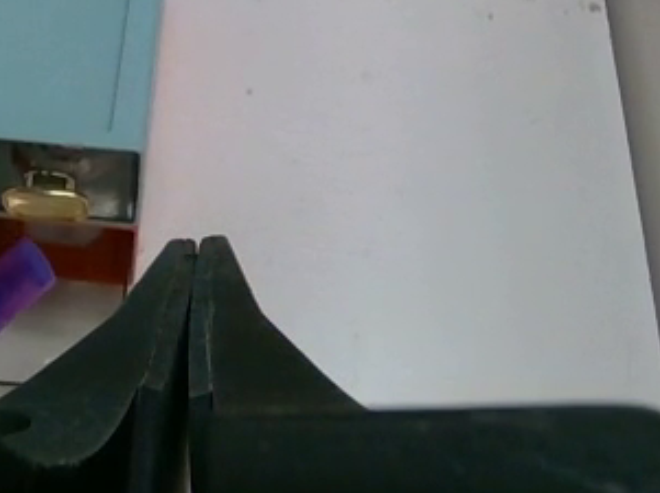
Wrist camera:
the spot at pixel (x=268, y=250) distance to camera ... 51.8 cm
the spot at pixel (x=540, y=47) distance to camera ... 64.2 cm
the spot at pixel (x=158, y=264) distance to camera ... 12.9 cm
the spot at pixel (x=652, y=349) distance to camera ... 54.6 cm
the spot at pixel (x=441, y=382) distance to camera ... 50.6 cm
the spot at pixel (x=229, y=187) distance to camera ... 53.2 cm
